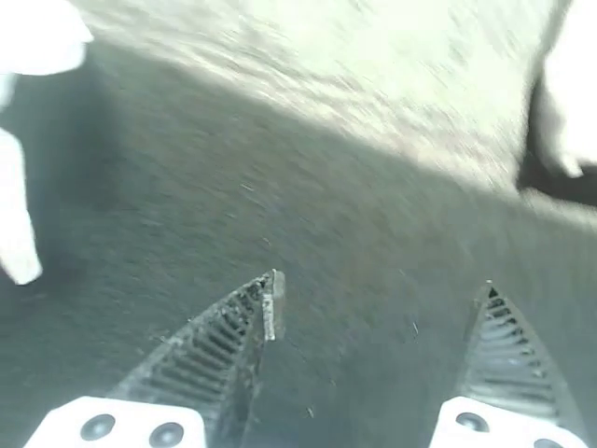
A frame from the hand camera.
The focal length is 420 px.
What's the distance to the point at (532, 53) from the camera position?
Around 21.2cm.
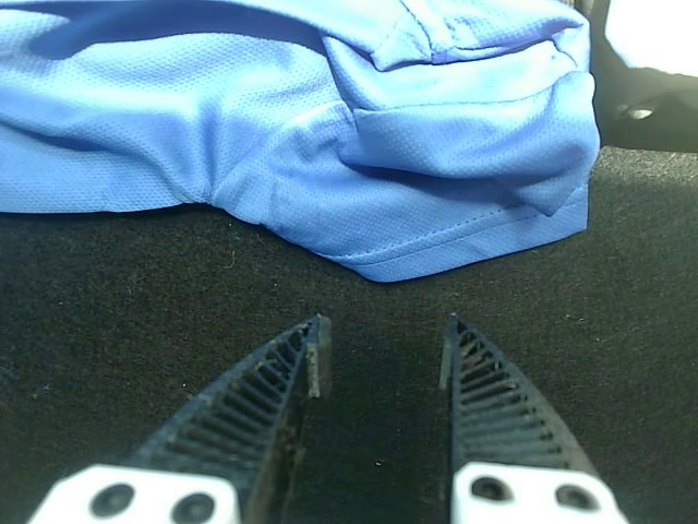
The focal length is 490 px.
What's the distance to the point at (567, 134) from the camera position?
Around 15.0cm.
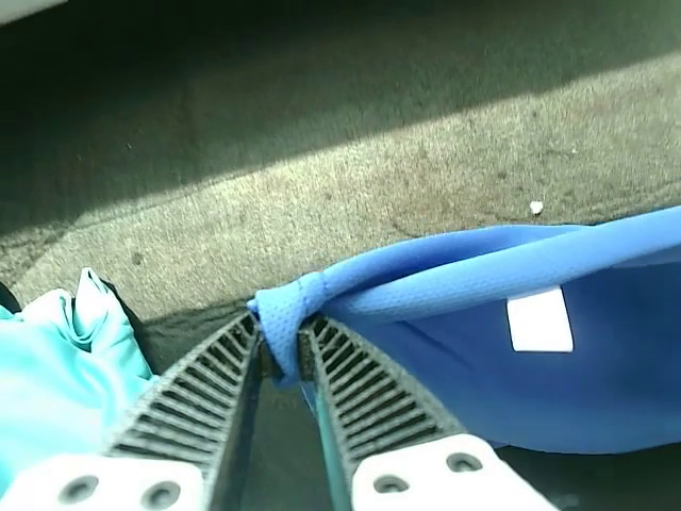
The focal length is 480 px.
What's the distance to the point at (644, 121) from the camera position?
Around 33.0cm.
